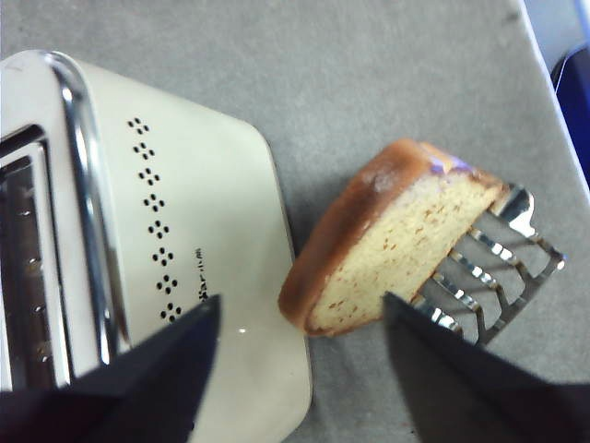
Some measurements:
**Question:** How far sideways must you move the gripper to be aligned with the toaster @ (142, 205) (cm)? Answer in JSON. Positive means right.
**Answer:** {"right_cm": -7.6}

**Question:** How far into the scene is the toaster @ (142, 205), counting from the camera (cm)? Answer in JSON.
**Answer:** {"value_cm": 19.8}

